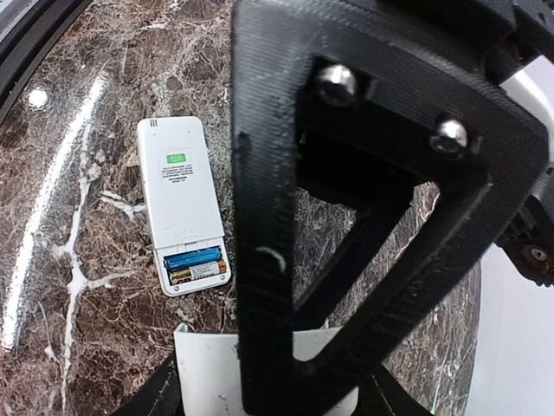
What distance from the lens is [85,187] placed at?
0.639ft

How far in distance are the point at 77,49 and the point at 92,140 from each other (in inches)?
3.93

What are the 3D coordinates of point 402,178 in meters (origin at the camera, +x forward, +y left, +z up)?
(0.101, -0.049, 0.011)

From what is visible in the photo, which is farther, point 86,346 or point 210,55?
point 210,55

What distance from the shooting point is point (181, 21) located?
26.7cm

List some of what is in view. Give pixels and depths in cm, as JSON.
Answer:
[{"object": "remote control", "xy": [183, 185], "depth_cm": 21.5}, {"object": "white cover plate", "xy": [217, 373], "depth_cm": 7.4}, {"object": "batteries", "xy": [194, 261], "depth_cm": 20.9}]

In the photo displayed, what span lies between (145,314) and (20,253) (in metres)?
0.106

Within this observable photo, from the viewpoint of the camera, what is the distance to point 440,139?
42mm

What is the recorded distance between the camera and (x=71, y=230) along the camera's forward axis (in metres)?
0.184

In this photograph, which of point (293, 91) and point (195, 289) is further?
point (195, 289)

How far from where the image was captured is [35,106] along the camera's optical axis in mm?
183

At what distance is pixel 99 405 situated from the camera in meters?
0.161

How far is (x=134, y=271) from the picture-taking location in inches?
7.88

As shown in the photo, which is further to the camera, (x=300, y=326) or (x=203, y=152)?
(x=203, y=152)

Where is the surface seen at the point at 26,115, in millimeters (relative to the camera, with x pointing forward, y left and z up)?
(178, 199, 76)

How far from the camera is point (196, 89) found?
10.15 inches

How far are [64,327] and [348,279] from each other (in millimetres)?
195

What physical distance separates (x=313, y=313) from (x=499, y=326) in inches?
21.30
